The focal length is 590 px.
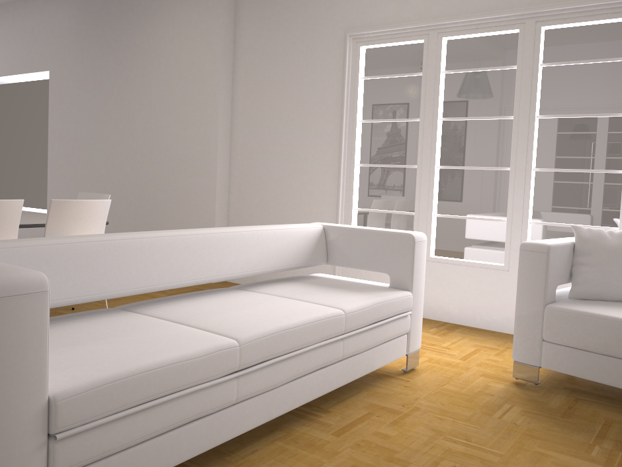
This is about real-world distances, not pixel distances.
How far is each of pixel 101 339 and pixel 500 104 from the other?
11.9ft

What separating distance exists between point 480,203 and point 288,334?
2.78 meters

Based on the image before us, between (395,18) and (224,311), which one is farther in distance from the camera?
(395,18)

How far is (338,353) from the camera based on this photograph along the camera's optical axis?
2.85m

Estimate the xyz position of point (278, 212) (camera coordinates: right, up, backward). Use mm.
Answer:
(-324, 215, -5944)

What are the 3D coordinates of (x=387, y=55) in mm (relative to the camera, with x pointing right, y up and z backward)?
(683, 1591, -5192)

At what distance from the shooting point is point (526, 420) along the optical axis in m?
2.90

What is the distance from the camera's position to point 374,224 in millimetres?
5351

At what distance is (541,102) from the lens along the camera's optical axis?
444 centimetres

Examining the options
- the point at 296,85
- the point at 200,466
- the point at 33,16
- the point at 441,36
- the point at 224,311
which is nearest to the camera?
the point at 200,466

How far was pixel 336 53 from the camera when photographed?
5.45m

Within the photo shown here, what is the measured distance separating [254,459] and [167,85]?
5091mm

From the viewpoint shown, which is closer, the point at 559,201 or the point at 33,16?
the point at 559,201

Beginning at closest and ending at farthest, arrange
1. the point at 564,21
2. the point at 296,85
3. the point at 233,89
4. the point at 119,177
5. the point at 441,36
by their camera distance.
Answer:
1. the point at 564,21
2. the point at 441,36
3. the point at 296,85
4. the point at 233,89
5. the point at 119,177

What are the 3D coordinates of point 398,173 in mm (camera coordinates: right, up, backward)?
(774, 530, -5189)

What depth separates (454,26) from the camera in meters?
4.77

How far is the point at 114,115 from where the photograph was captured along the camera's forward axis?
7.15 metres

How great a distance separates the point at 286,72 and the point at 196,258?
3.40 metres

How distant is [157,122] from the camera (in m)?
6.69

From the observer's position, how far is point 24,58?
8278 millimetres

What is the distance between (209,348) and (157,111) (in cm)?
507

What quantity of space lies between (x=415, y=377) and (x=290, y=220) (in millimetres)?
2686

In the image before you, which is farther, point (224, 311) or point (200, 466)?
point (224, 311)
